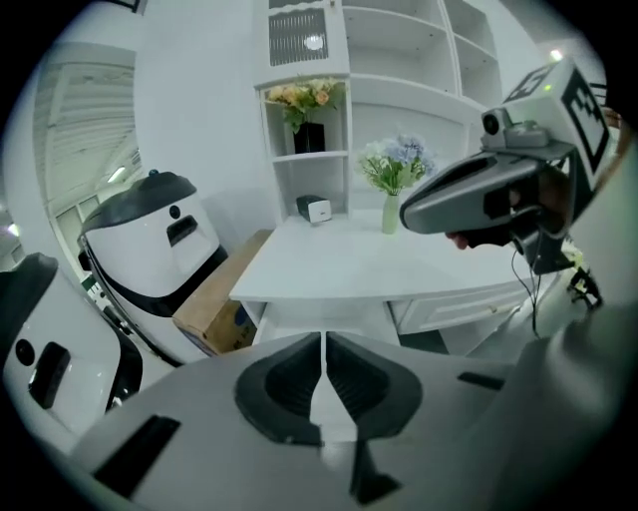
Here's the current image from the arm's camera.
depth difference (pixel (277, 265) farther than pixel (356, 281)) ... 6.7 centimetres
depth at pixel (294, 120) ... 39.0 centimetres
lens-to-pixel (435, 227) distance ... 9.6 centimetres
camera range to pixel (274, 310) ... 42.5 centimetres
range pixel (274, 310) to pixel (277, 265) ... 15.3 centimetres
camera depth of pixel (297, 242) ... 47.2 centimetres
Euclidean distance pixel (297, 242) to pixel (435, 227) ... 40.9 centimetres
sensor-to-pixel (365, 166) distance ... 38.5 centimetres
